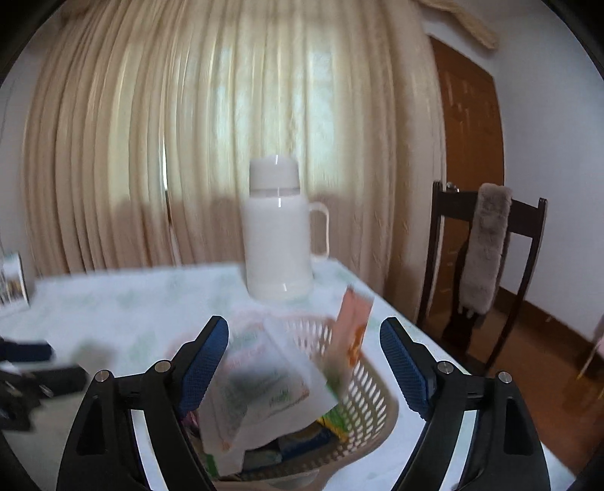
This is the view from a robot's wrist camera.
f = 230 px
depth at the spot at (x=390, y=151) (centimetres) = 98
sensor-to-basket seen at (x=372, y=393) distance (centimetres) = 15
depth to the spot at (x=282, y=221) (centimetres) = 36
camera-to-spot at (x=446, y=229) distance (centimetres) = 127
